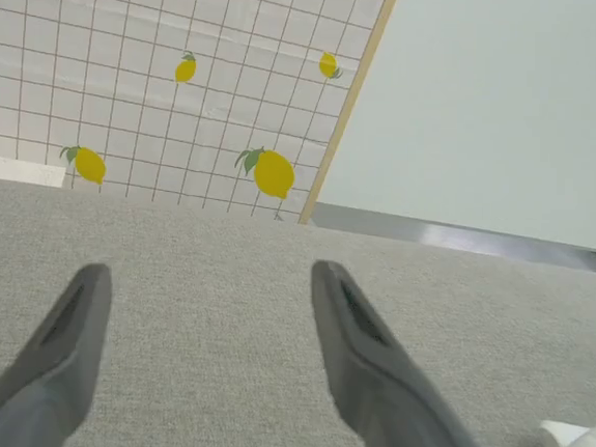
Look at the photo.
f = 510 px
| depth to the spot at pixel (257, 20) | 79 cm. |
| the spot at pixel (364, 243) camera range | 45 cm. |
| more distant of the spot at pixel (231, 435) / the spot at pixel (372, 8) | The spot at pixel (372, 8). |
| closer to camera (the spot at pixel (88, 20) vs the spot at pixel (587, 407)) | The spot at pixel (587, 407). |
| distance from camera to the spot at pixel (303, 0) | 80 cm. |
